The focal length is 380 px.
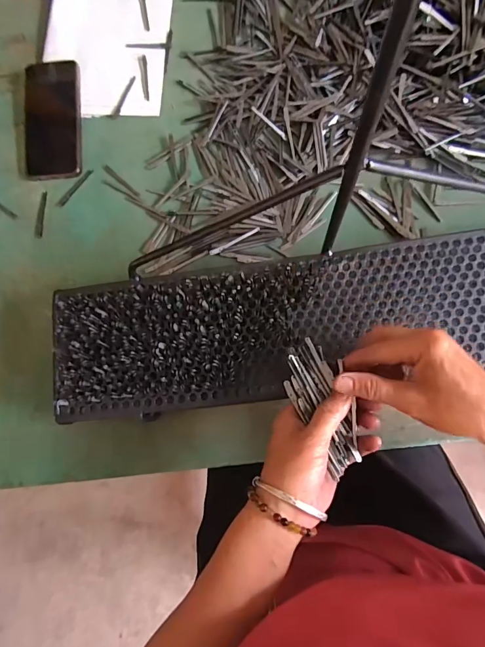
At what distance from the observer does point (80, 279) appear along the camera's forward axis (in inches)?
19.06

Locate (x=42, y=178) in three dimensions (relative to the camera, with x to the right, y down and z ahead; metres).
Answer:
(-0.274, -0.199, 0.518)

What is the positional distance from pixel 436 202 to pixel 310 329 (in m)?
0.23

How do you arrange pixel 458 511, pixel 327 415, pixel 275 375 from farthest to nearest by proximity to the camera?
pixel 458 511
pixel 275 375
pixel 327 415

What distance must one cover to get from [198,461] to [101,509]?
30.47 inches

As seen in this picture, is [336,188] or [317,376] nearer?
[317,376]

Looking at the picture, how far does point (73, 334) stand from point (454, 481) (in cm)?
47.1

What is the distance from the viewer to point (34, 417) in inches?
18.72

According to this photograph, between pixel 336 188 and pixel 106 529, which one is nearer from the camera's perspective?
pixel 336 188

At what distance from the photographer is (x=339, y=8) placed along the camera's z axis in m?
0.50

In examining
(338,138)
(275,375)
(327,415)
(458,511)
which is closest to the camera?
(327,415)

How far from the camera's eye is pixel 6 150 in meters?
0.52

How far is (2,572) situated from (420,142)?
1.40 m

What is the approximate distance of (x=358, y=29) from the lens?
1.568 feet

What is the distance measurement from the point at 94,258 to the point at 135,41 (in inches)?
12.52

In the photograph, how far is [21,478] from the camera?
1.503 feet

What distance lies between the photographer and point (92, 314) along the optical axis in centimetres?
39.6

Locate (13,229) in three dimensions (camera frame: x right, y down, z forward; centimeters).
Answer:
(-30.8, -12.6, 50.8)

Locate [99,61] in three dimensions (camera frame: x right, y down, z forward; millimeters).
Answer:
(-200, -366, 526)

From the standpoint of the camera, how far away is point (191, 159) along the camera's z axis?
0.50m

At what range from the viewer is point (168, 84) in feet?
1.71

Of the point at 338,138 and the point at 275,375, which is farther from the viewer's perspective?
the point at 338,138

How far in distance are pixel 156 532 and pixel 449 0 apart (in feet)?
3.83
